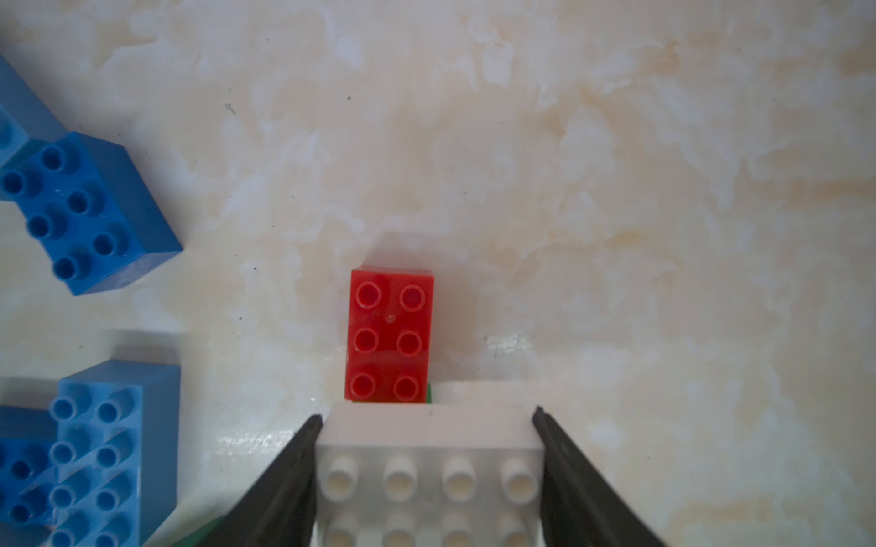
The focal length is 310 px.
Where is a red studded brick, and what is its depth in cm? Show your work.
Position in the image: (392, 337)
Edges: (348, 333), (429, 338)
Apparent span = √((429 - 348)² + (338 - 333)²) = 81 px
True span ≈ 3.1 cm
Distance = focal length × true span / apparent span = 310 × 3.1 / 81 = 11.9 cm
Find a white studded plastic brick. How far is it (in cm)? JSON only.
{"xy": [428, 454], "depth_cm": 7.6}
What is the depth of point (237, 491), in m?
0.14
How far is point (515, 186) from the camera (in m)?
0.14
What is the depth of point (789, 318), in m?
0.14
